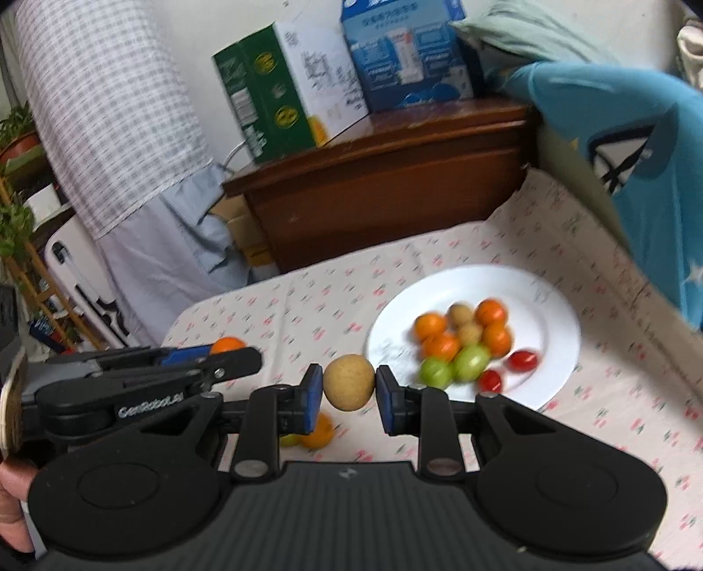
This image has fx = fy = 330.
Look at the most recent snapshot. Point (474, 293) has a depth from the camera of 0.339 m.
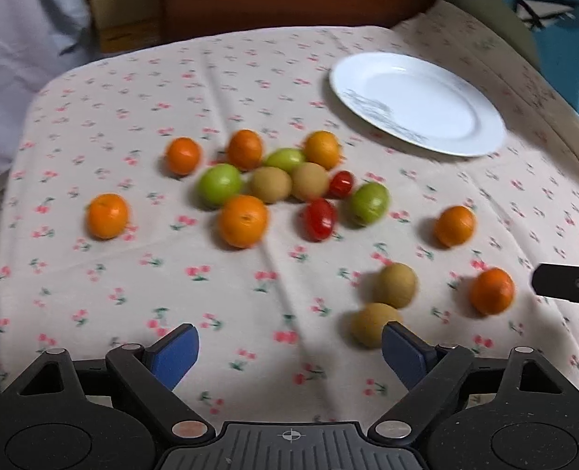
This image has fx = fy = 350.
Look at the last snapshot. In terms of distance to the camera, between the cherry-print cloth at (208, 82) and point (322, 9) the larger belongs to point (322, 9).
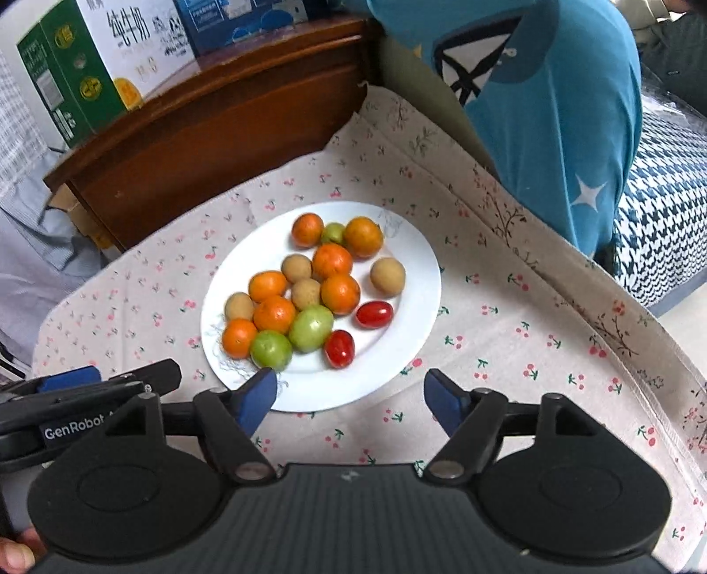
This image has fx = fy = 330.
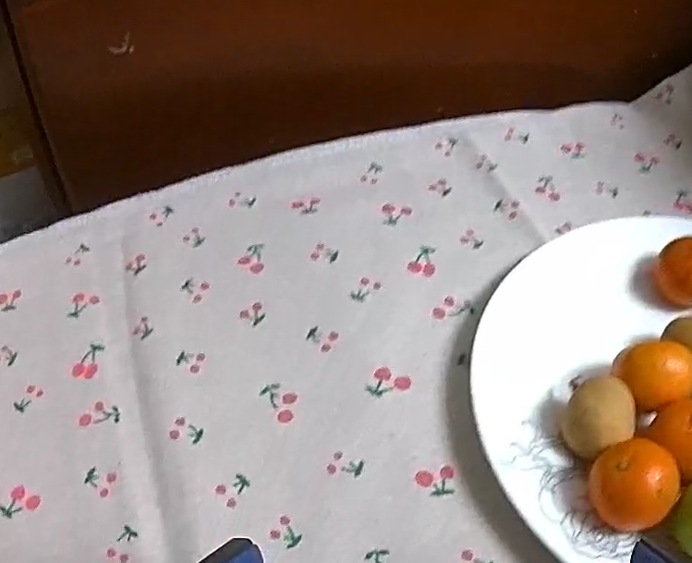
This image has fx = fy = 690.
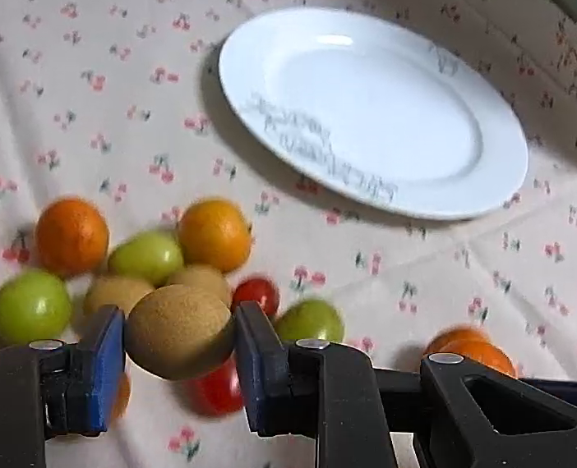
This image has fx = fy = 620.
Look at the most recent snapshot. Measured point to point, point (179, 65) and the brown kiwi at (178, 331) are 0.258 m apart.
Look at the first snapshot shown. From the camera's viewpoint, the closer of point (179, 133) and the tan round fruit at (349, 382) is the tan round fruit at (349, 382).
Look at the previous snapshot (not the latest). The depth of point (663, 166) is 0.361 m.
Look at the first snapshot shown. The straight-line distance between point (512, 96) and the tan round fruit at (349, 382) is 0.520 m.
